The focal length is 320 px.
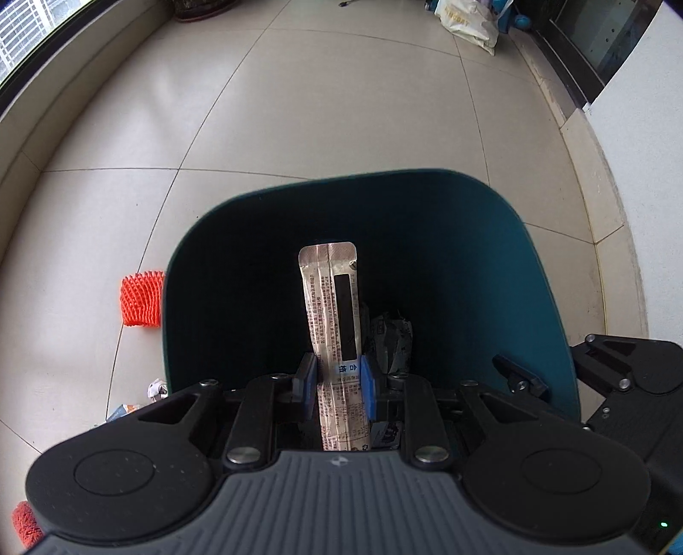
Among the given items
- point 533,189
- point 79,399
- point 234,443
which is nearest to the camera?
point 234,443

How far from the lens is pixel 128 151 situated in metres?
0.529

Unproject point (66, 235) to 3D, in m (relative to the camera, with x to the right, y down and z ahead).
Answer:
(-0.543, -0.095, 0.461)

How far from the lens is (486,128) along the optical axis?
605 millimetres

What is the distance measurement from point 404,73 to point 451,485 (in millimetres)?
827

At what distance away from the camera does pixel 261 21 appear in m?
0.723

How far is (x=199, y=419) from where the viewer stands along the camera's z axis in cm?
7.1

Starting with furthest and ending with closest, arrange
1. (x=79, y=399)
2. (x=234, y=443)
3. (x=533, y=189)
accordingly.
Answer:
(x=533, y=189) > (x=79, y=399) > (x=234, y=443)

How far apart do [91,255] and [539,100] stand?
117.4cm

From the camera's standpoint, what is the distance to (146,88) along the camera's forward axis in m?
0.602

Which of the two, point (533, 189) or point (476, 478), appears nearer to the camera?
point (476, 478)

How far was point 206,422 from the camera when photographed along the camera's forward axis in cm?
7.5

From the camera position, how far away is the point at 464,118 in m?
0.608

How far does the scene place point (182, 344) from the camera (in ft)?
0.507

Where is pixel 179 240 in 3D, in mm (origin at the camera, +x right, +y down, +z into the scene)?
(-258, -69, 469)

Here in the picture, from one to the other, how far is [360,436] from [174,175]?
0.555 metres

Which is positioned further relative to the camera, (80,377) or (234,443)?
(80,377)

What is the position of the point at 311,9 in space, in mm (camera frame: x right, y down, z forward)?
(-88, -910, 764)

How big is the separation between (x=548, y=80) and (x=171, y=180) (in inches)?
42.66

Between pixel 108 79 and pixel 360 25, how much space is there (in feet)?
2.599

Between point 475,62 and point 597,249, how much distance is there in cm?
63.0

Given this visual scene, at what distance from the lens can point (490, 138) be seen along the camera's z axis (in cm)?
59.4

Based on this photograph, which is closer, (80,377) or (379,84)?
(80,377)
